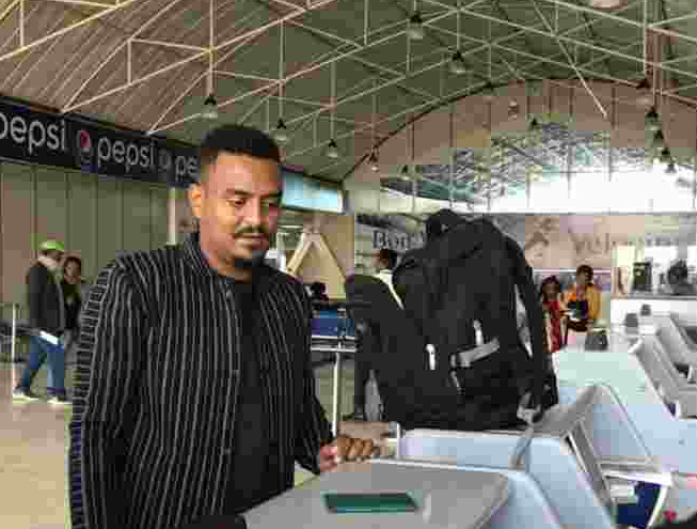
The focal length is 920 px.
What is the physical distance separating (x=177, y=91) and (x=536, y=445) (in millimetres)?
18383

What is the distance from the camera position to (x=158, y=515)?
6.19ft

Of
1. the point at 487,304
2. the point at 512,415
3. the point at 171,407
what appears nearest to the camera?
the point at 171,407

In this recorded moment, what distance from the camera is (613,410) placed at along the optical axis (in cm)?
375

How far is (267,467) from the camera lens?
2051 millimetres

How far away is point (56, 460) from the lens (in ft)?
21.9

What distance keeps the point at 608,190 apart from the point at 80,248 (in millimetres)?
14678

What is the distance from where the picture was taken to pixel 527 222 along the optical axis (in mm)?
26864

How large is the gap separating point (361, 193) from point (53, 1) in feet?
49.7

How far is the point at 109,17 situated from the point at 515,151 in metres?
13.7

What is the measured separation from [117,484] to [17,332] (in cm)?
1433

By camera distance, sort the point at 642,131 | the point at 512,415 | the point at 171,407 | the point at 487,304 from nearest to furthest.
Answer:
the point at 171,407 < the point at 512,415 < the point at 487,304 < the point at 642,131

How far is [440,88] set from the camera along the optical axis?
26072mm

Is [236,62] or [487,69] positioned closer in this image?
[236,62]

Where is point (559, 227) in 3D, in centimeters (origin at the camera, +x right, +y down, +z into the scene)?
(600, -105, 2670)

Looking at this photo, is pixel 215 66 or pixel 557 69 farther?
pixel 557 69

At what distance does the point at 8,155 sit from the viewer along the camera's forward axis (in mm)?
15651

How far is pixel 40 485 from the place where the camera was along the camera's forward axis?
232 inches

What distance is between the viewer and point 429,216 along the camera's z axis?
3.49 metres

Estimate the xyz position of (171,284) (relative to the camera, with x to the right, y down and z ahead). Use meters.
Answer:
(-0.37, 0.04, 1.92)

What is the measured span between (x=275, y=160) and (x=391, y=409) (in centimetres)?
121

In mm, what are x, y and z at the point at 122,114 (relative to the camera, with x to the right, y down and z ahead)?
(-4577, -3018, 18638)

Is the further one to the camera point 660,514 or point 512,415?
point 660,514
